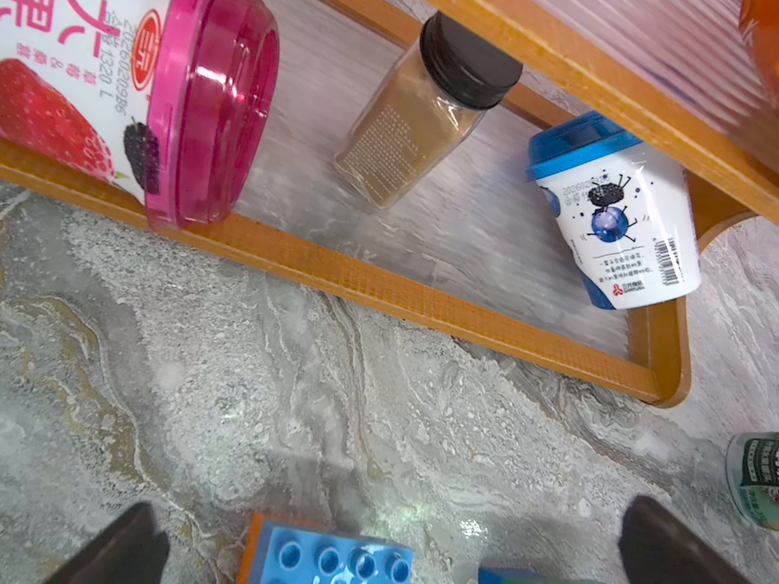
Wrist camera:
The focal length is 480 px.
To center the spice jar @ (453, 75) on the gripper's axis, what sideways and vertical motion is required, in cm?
Right 2.3 cm and up 6.2 cm
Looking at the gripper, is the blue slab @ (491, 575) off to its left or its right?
Right
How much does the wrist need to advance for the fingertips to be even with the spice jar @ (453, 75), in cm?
Approximately 13.3 cm
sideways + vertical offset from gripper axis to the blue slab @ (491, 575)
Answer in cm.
Right 5.1 cm and down 16.8 cm
